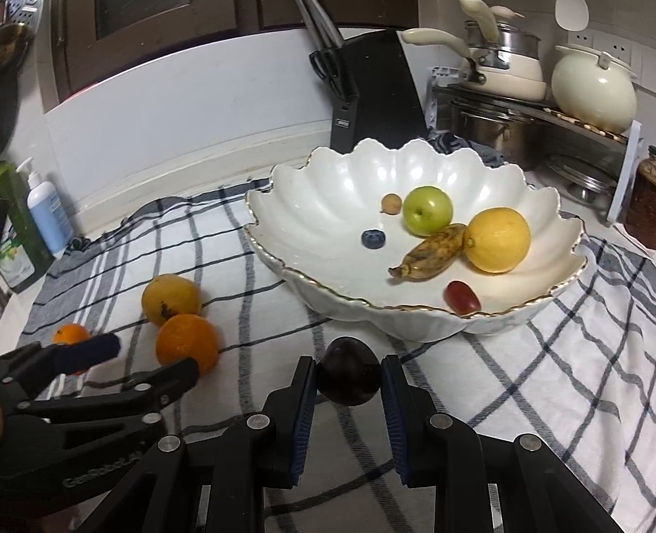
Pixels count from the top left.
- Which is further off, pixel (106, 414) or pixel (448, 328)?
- Pixel (448, 328).
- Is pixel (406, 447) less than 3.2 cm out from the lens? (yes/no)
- No.
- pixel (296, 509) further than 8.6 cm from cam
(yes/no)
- Yes.
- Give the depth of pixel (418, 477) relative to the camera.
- 5.9 cm.
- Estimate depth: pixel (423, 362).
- 18.3 cm.
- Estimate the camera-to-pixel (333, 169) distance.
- 33.0 cm.
